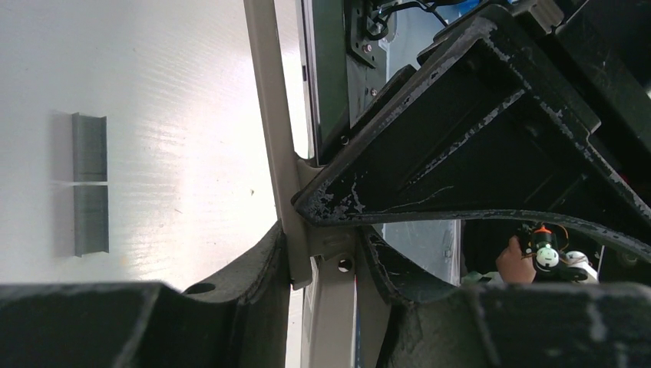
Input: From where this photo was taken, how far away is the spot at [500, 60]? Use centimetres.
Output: 9.3 cm, roughly.
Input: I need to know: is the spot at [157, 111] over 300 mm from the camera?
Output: No
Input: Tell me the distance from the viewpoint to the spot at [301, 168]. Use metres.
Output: Close to 0.119 m.
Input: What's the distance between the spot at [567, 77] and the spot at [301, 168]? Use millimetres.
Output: Straight line: 88 mm.
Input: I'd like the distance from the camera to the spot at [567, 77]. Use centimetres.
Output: Roughly 9.9 cm from the viewpoint.
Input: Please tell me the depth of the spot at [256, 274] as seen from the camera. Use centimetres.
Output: 8.4 cm or so.
